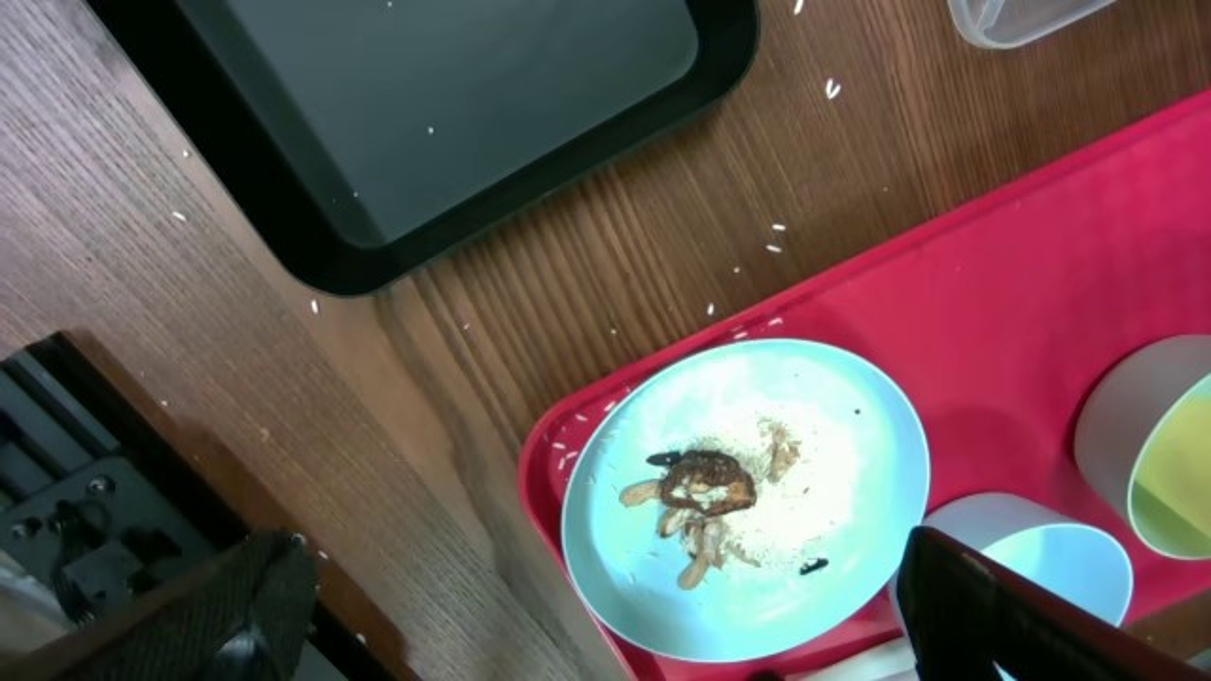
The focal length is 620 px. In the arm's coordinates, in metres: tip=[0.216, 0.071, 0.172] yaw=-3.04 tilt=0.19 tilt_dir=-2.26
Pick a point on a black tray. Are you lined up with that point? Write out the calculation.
Black tray: pixel (333, 243)
Spot straight below the gripper: (550, 283)
Error right in the picture ≈ -0.087 m
Error up in the picture ≈ 0.021 m
Picture right, in the arm's axes = (cos(yaw), sin(yaw)) = (cos(-3.04), sin(-3.04)) = (-0.995, -0.101)
Picture up, in the arm's axes = (-sin(yaw), cos(yaw)) = (0.101, -0.995)
Move = error right × picture right + error up × picture up = -0.087 × (-0.995, -0.101) + 0.021 × (0.101, -0.995) = (0.089, -0.012) m
Target = tip + move = (0.216, 0.071) + (0.089, -0.012) = (0.305, 0.059) m
Distance to move = √(0.089² + (-0.012)²) = 0.090 m
Lined up (within 0.02 m)? 0.090 ≥ 0.02, so no
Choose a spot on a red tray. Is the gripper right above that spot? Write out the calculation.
Red tray: pixel (998, 303)
Spot straight below the gripper: (550, 283)
Error right in the picture ≈ 0.221 m
Error up in the picture ≈ -0.014 m
Picture right, in the arm's axes = (cos(yaw), sin(yaw)) = (cos(-3.04), sin(-3.04)) = (-0.995, -0.101)
Picture up, in the arm's axes = (-sin(yaw), cos(yaw)) = (0.101, -0.995)
Move = error right × picture right + error up × picture up = 0.221 × (-0.995, -0.101) + (-0.014) × (0.101, -0.995) = (-0.221, -0.008) m
Target = tip + move = (0.216, 0.071) + (-0.221, -0.008) = (-0.005, 0.063) m
Distance to move = √((-0.221)² + (-0.008)²) = 0.221 m
Lined up (within 0.02 m)? 0.221 ≥ 0.02, so no
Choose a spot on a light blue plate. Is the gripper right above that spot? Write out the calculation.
Light blue plate: pixel (738, 621)
Spot straight below the gripper: (550, 283)
Error right in the picture ≈ 0.098 m
Error up in the picture ≈ -0.189 m
Picture right, in the arm's axes = (cos(yaw), sin(yaw)) = (cos(-3.04), sin(-3.04)) = (-0.995, -0.101)
Picture up, in the arm's axes = (-sin(yaw), cos(yaw)) = (0.101, -0.995)
Move = error right × picture right + error up × picture up = 0.098 × (-0.995, -0.101) + (-0.189) × (0.101, -0.995) = (-0.117, 0.178) m
Target = tip + move = (0.216, 0.071) + (-0.117, 0.178) = (0.099, 0.249) m
Distance to move = √((-0.117)² + 0.178²) = 0.213 m
Lined up (within 0.02 m)? 0.213 ≥ 0.02, so no
